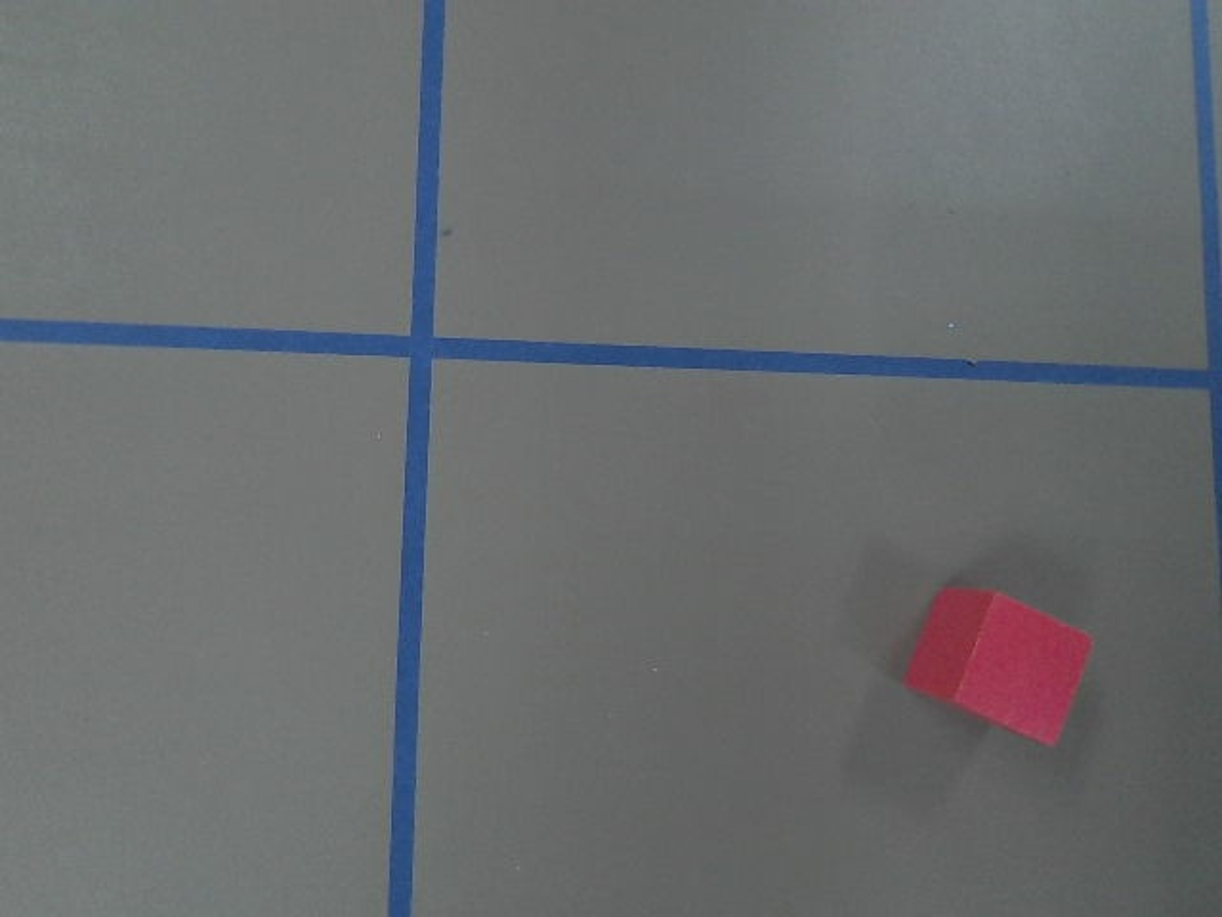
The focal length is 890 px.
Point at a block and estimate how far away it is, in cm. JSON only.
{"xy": [995, 658], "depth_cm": 38.1}
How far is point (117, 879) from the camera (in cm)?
38.0
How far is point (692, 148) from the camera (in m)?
0.437
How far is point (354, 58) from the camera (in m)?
0.423
